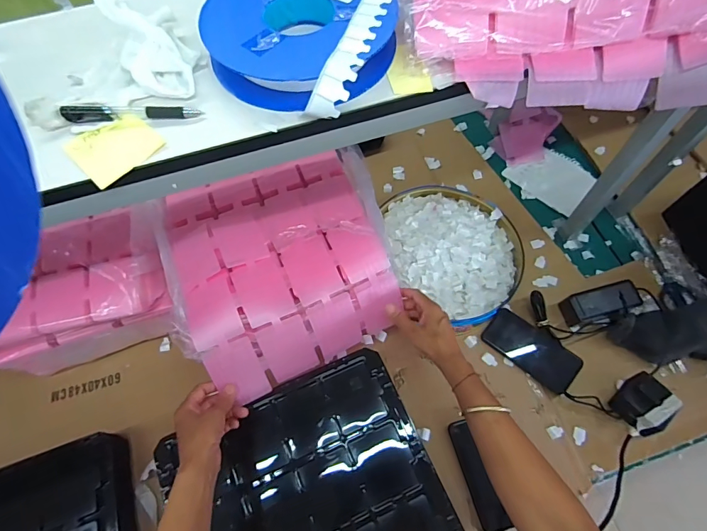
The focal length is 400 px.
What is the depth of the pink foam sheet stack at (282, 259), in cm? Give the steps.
Opposite edges: (256, 172), (310, 369)
Physical size parallel to the image plane: about 34.0 cm
Size in the image = sqrt((310 - 256)^2 + (369 - 172)^2) = 204 px
Depth = focal length * physical size / size in the image = 400 * 34.0 / 204 = 66.7 cm
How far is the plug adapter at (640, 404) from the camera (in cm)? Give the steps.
Opposite edges: (617, 383), (665, 428)
Physical size parallel to the image plane: about 11.1 cm
Size in the image = sqrt((665 - 617)^2 + (428 - 383)^2) = 66 px
Depth = focal length * physical size / size in the image = 400 * 11.1 / 66 = 67.3 cm
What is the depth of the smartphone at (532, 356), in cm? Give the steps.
Opposite edges: (492, 318), (574, 380)
Physical size parallel to the image plane: about 18.8 cm
Size in the image = sqrt((574 - 492)^2 + (380 - 318)^2) = 103 px
Depth = focal length * physical size / size in the image = 400 * 18.8 / 103 = 73.0 cm
